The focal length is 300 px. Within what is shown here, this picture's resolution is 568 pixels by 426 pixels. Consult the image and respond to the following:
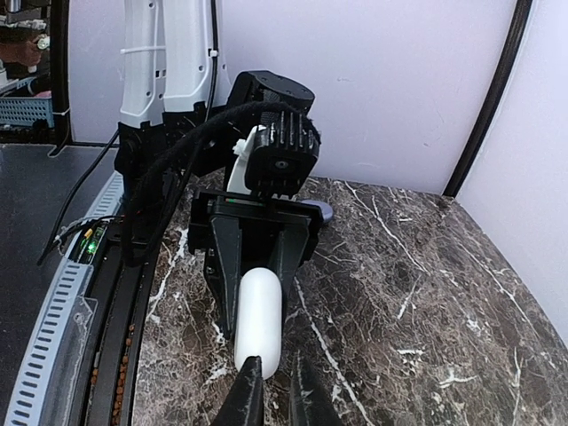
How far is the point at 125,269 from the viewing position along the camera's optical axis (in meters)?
0.349

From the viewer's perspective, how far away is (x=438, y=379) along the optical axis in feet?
0.986

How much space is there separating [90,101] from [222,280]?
577 millimetres

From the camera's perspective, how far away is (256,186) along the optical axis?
0.618 feet

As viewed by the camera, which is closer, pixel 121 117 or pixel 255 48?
pixel 121 117

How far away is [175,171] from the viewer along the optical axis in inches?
20.10

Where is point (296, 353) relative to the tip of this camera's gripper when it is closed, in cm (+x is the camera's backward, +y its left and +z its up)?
(-21.6, -2.3, -10.2)

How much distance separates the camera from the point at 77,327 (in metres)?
0.265

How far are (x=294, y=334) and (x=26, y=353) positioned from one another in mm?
302

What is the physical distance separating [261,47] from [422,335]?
1.846 feet

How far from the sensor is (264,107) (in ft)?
0.519

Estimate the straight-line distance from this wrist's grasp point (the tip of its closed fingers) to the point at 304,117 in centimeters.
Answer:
12.9

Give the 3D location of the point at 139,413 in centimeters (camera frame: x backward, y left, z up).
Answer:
(-21.8, 12.4, -18.2)

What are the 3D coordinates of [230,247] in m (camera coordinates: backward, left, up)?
(-0.194, 0.029, -0.022)

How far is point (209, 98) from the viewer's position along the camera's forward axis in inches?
11.14

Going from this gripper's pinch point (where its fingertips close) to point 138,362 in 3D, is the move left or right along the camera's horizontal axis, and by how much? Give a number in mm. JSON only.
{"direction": "left", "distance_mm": 138}

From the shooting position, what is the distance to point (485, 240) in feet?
1.962

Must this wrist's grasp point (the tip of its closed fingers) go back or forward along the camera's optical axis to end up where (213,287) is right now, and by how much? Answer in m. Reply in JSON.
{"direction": "forward", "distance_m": 0.123}

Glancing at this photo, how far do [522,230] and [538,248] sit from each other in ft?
0.211

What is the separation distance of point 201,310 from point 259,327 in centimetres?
19.7

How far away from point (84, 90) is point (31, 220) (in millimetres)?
313

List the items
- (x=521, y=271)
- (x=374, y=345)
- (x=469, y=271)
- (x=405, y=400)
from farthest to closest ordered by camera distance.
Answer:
(x=521, y=271), (x=469, y=271), (x=374, y=345), (x=405, y=400)

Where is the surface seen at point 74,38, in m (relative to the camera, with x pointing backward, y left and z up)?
(-0.450, 0.407, 0.353)

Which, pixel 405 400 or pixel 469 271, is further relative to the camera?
pixel 469 271

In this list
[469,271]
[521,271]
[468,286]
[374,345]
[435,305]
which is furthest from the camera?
[521,271]

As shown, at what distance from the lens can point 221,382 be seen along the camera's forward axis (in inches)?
10.47

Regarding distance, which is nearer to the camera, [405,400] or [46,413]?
[46,413]
